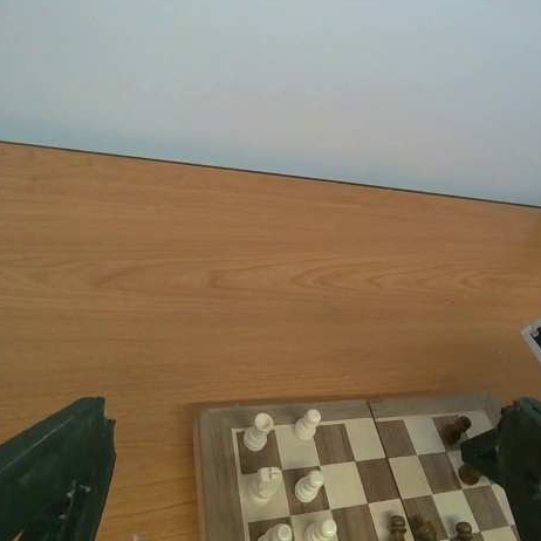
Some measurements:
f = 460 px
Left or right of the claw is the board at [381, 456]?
right
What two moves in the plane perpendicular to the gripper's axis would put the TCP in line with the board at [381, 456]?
6.0 centimetres right and 21.8 centimetres down
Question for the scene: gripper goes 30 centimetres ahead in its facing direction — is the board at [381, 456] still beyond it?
no
